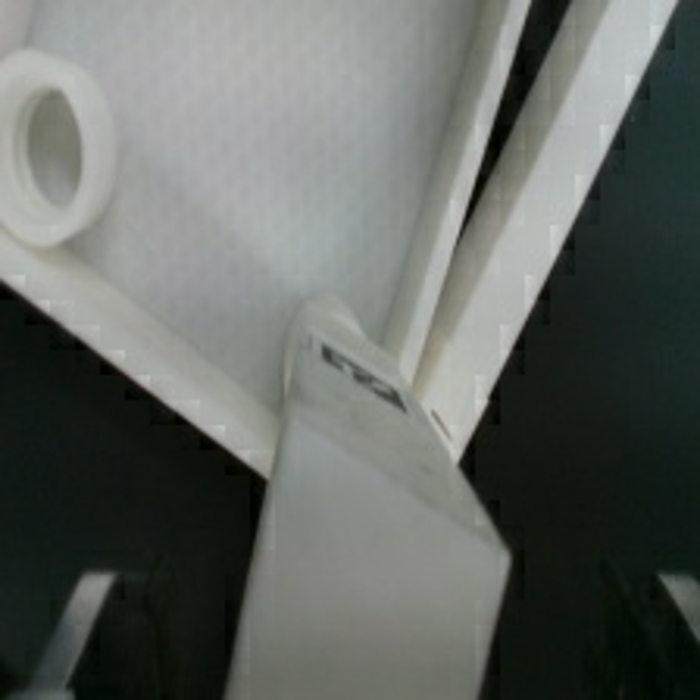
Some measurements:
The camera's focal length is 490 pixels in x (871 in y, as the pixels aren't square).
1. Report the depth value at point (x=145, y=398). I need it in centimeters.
Approximately 19 centimeters
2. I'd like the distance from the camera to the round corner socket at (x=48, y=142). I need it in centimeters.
Approximately 17 centimeters
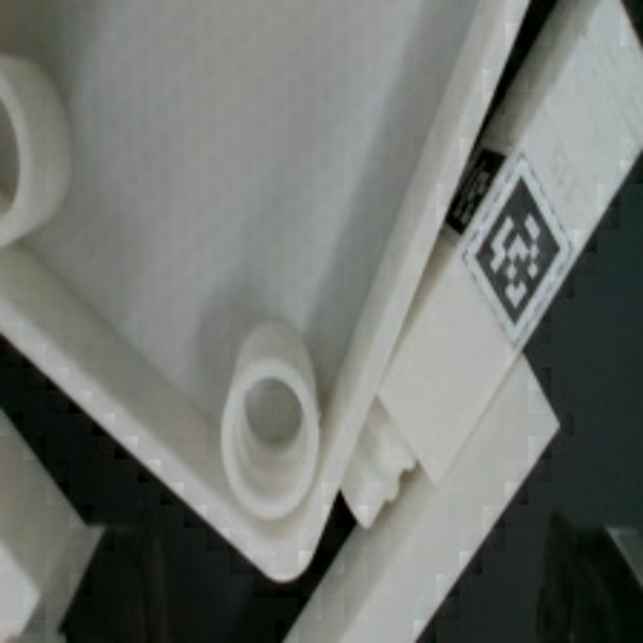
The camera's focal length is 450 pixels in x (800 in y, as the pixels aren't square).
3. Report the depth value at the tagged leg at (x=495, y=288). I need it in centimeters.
Approximately 15 centimeters
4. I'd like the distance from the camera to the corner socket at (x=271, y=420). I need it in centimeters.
Approximately 18 centimeters
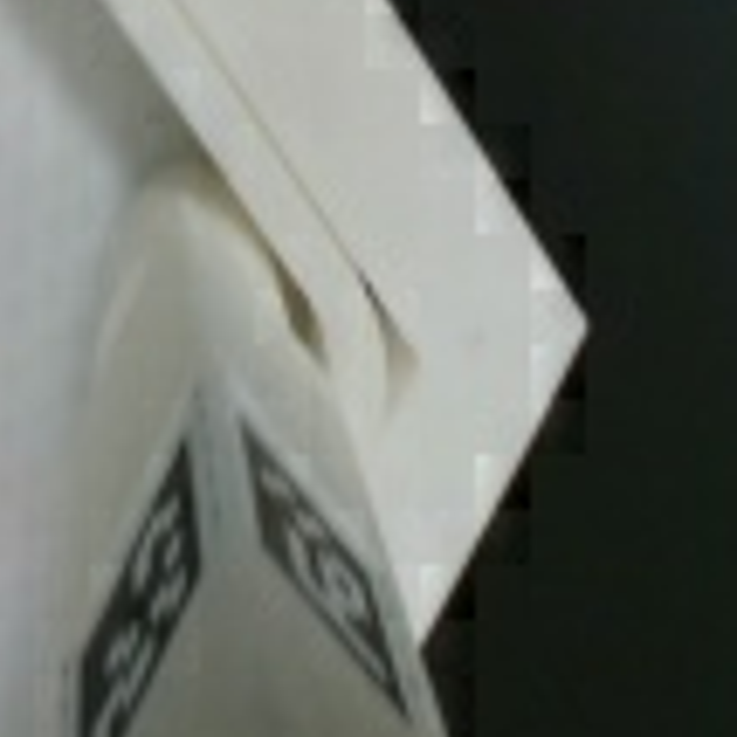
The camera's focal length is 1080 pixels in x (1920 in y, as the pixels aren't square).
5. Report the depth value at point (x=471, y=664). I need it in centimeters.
Approximately 22 centimeters
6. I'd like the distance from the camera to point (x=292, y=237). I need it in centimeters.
Approximately 17 centimeters
